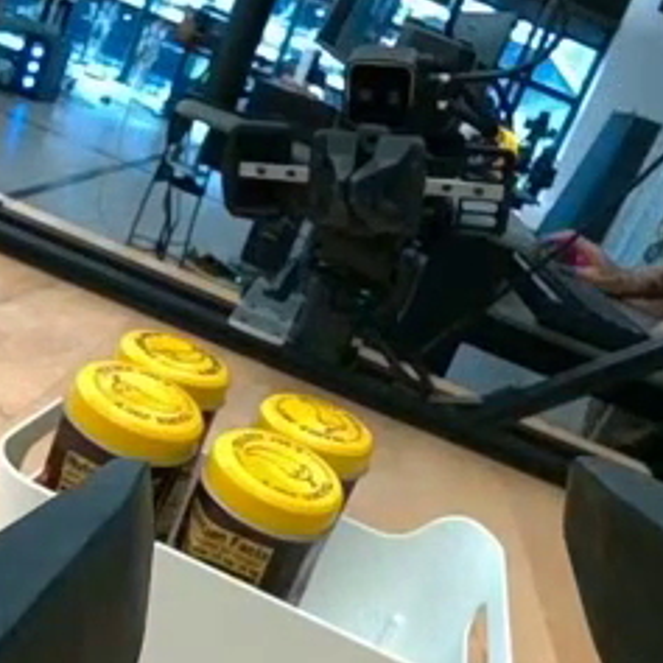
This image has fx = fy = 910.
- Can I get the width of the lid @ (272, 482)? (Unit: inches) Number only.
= 1.9
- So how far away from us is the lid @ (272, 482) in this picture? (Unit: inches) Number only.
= 11.7
